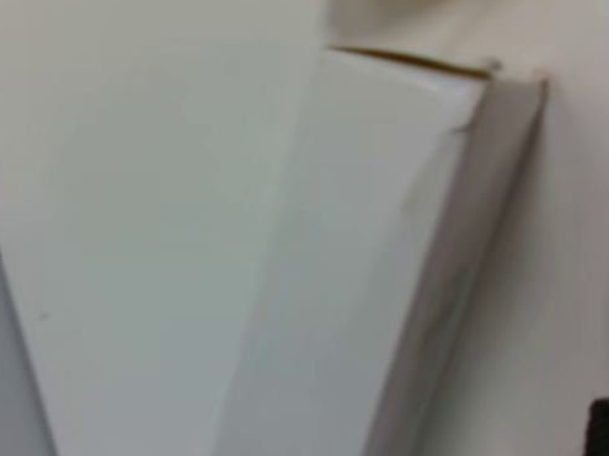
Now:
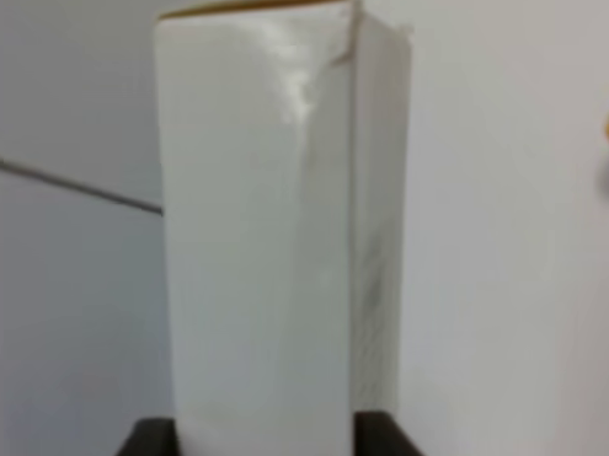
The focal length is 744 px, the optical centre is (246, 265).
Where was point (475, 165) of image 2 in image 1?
[204, 52]
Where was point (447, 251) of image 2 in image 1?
[211, 178]
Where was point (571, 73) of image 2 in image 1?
out of view
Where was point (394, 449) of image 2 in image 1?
on the gripper
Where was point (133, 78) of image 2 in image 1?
out of view
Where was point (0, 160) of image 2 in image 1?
out of view
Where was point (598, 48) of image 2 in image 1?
out of view
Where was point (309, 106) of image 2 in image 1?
moved
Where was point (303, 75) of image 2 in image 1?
moved
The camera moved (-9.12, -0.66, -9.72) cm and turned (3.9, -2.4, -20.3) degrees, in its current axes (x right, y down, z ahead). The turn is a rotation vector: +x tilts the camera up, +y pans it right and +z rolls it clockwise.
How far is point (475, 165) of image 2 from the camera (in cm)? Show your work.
Same point in image 1: (204, 52)
Lens distortion: small
Without the rotation = (204, 52) rotated by (-3.9, 2.4, 20.3) degrees = (301, 109)
Disparity in x = 301 - 475 = -174 px
Pixels from centre = 301 - 246 = 55 px
Depth = (focal length * move right - pixels from centre * move ahead) / disparity = (744 * (-9.12) - 55 * (-9.72)) / (-174) = (-6785.28 - (-534.6)) / (-174) = -6250.68 / (-174) = 35.9 cm
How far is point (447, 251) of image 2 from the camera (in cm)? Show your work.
Same point in image 1: (211, 178)
Lens distortion: small
Without the rotation = (211, 178) rotated by (-3.9, 2.4, 20.3) degrees = (265, 227)
Disparity in x = 265 - 447 = -182 px
Pixels from centre = 265 - 246 = 19 px
Depth = (focal length * move right - pixels from centre * move ahead) / disparity = (744 * (-9.12) - 19 * (-9.72)) / (-182) = (-6785.28 - (-184.68)) / (-182) = -6600.6 / (-182) = 36.3 cm
